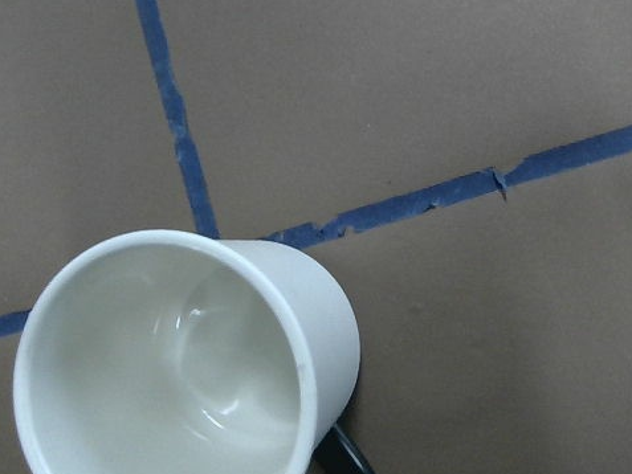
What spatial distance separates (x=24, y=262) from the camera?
0.30 meters

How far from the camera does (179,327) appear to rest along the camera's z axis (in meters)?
0.27

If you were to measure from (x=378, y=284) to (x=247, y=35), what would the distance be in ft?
0.40

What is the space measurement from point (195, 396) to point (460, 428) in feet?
0.36

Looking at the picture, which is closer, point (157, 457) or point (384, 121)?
point (157, 457)

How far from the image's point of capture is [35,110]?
29.6cm

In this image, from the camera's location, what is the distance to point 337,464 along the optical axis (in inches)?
9.38

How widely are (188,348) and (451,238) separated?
0.12 metres

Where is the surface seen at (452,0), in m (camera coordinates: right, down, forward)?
(0.056, -0.097, 0.243)

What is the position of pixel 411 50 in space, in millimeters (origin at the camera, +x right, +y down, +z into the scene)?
(39, -77, 247)

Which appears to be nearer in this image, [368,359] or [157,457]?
[157,457]

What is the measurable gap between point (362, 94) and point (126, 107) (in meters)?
0.11

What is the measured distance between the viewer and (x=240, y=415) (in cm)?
26.0

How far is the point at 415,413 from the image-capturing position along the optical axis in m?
0.25

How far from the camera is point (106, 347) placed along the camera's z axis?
0.735ft

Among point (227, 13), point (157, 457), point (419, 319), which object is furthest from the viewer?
point (227, 13)

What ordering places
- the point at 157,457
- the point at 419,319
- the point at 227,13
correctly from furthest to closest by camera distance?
the point at 227,13, the point at 419,319, the point at 157,457

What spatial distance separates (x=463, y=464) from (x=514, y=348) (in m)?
0.05

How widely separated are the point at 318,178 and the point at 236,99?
5.1cm

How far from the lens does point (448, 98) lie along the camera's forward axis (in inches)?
9.57

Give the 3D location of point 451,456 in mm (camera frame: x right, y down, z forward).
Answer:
(53, 87, 243)

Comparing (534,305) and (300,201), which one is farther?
(300,201)

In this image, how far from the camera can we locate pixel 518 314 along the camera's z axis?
236mm
